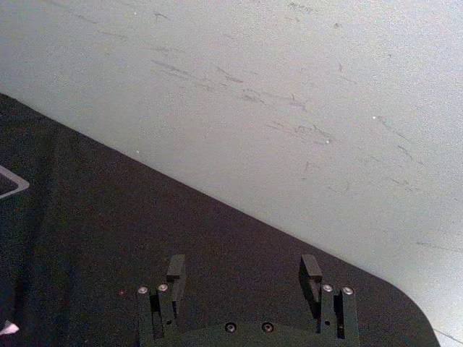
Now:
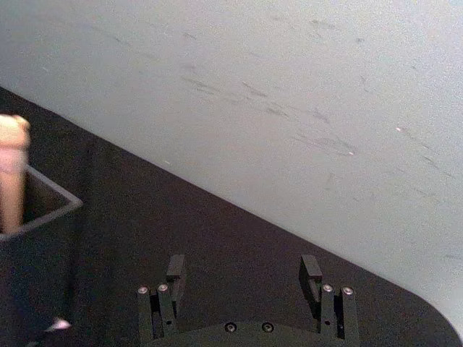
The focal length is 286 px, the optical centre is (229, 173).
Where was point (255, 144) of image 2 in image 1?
[230, 132]
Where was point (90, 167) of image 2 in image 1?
[50, 156]
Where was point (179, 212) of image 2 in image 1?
[151, 204]
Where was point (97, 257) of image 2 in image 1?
[58, 254]
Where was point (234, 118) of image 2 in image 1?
[209, 105]
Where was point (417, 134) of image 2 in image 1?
[391, 123]
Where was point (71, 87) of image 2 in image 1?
[28, 68]
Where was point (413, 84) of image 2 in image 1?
[389, 72]
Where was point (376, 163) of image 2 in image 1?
[352, 152]
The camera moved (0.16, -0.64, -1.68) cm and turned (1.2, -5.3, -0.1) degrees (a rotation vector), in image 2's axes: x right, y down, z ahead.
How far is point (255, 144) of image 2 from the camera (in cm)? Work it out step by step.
Match in image 1: (230, 132)
Lens distortion: small
Corrected for the turn = (230, 132) rotated by (-1.2, 5.3, 0.1) degrees = (257, 138)
Disparity in y = 138 - 144 = -6 px, too small to triangulate
Depth ~ 42.7 cm
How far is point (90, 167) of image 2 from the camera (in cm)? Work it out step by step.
Match in image 1: (50, 156)
Lens distortion: small
Corrected for the turn = (50, 156) rotated by (-1.2, 5.3, 0.1) degrees = (85, 162)
Disparity in x = 85 - 90 = -5 px, too small to triangulate
Depth ~ 42.8 cm
